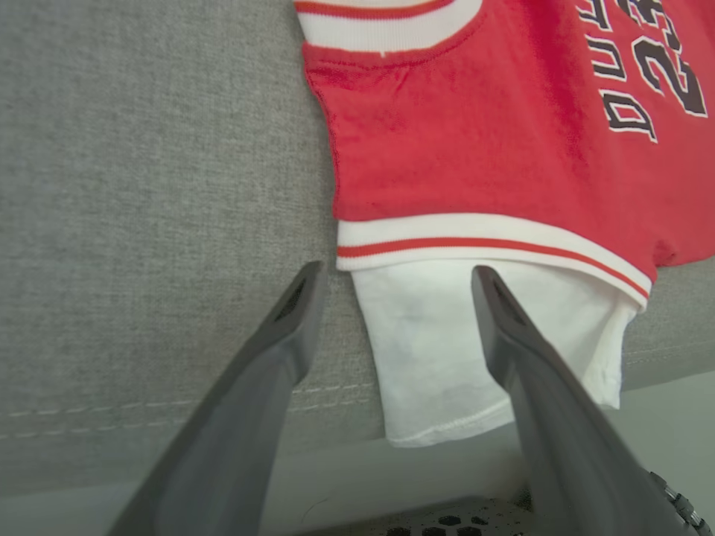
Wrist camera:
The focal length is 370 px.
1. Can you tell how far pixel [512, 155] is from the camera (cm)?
About 13.8 centimetres
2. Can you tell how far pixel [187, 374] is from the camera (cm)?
About 10.3 centimetres
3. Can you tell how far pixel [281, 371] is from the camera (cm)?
About 7.6 centimetres
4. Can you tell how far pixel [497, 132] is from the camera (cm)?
About 13.6 centimetres
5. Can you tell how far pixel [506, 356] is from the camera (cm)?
About 7.7 centimetres
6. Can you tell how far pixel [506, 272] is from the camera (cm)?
About 13.8 centimetres
